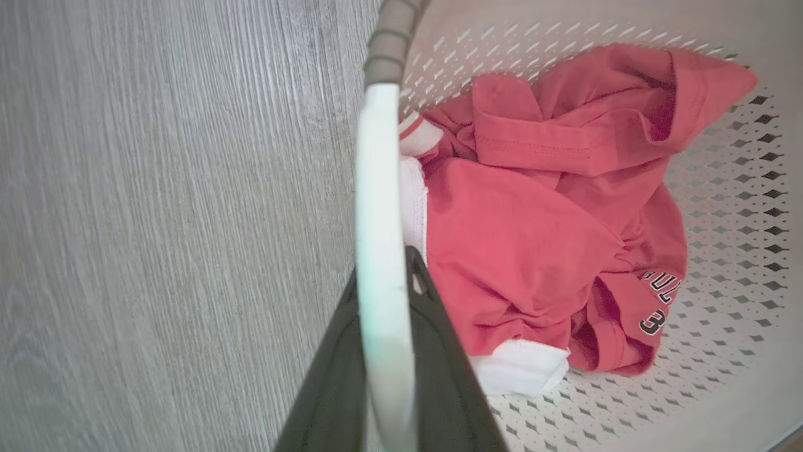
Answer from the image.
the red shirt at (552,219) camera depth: 18.2 centimetres.
